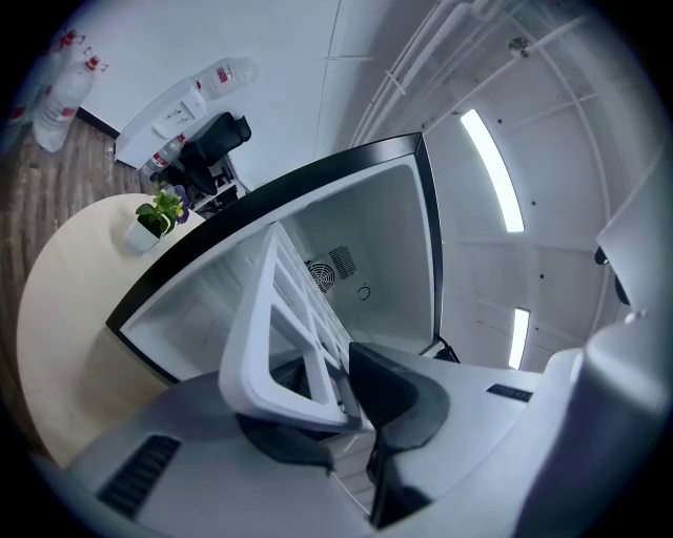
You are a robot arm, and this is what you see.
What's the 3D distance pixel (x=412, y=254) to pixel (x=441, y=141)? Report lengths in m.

3.047 m

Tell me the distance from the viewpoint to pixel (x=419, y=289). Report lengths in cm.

26.1 cm

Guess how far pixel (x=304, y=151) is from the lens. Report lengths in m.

2.650 m

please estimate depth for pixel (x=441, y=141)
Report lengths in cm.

187.5 cm

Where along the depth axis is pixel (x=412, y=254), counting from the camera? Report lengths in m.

0.230 m

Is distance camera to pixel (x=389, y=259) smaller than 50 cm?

Yes

